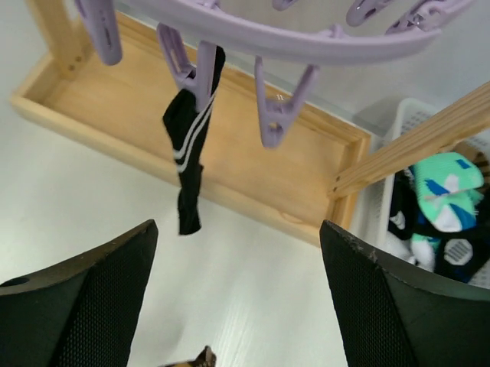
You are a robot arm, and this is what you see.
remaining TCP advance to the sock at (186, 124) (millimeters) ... 61
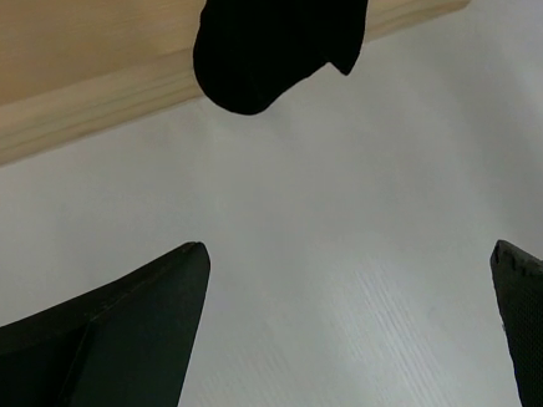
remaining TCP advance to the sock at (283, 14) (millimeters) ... 133
